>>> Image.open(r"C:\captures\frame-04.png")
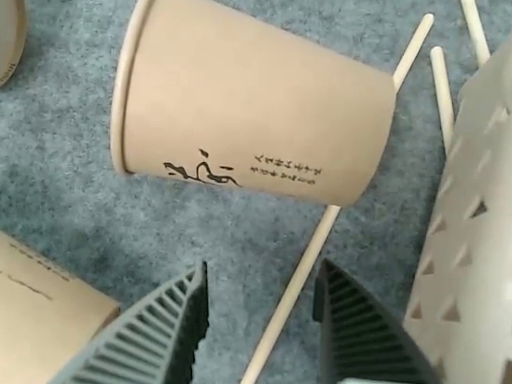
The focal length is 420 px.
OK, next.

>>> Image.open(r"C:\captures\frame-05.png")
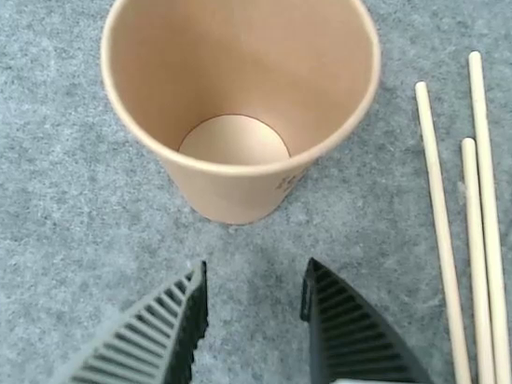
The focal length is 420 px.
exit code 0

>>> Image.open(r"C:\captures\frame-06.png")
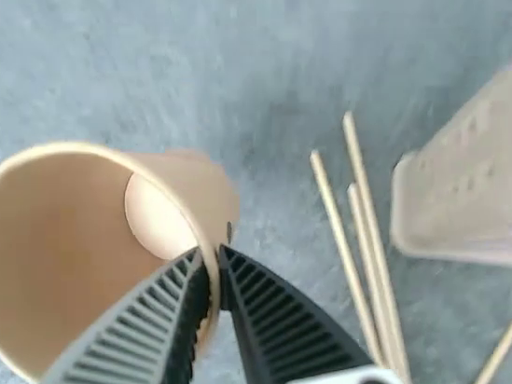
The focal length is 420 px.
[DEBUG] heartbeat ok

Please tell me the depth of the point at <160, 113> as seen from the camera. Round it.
34 cm.
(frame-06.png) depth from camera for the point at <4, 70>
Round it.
35 cm.
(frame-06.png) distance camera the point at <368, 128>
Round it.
33 cm.
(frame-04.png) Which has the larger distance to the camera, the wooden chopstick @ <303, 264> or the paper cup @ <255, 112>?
The wooden chopstick.
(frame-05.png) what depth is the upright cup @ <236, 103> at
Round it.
19 cm.
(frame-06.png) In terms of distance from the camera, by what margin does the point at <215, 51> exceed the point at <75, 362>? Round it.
26 cm.
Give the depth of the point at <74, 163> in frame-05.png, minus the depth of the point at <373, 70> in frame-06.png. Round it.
-15 cm.
